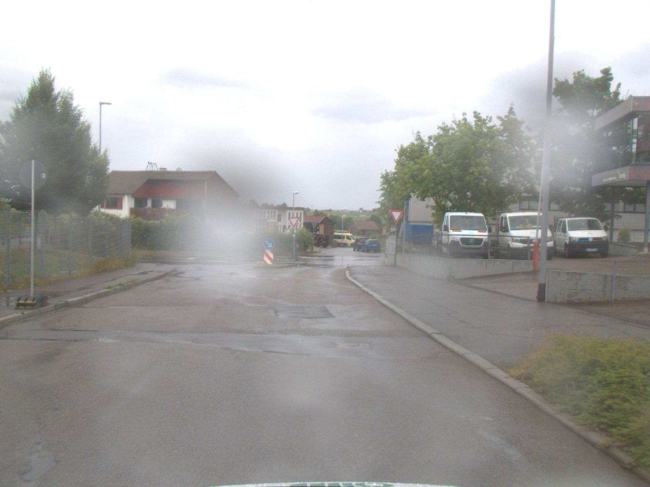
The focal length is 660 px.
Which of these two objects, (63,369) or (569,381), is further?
(63,369)

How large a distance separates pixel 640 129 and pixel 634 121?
5942 mm

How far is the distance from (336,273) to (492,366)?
74.6 ft

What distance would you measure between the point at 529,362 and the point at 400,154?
1419 inches

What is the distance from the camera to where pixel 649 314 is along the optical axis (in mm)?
12326

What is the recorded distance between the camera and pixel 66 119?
2732 centimetres

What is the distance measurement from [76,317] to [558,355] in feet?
31.8

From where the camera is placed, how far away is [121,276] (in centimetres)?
2454

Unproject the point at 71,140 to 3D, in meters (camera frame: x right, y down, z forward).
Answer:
(-10.58, -4.10, 27.06)

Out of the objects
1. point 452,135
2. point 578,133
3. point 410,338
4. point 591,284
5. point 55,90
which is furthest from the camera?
point 578,133

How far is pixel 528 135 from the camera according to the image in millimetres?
39011

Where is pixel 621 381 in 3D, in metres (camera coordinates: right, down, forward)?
(2.59, 1.15, 5.81)

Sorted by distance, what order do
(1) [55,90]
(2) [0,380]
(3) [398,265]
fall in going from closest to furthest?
(2) [0,380], (1) [55,90], (3) [398,265]

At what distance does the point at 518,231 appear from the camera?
104ft

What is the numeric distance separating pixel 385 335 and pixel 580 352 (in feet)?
14.4

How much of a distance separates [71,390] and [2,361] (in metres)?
2.11

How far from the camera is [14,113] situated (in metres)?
25.8

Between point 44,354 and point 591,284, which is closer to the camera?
point 44,354

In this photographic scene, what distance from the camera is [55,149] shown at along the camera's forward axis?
1048 inches

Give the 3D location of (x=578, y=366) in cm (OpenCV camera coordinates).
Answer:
(244, 113, 639)

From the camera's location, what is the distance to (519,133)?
38265mm

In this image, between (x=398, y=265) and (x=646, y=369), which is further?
(x=398, y=265)

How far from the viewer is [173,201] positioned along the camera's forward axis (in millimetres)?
75698
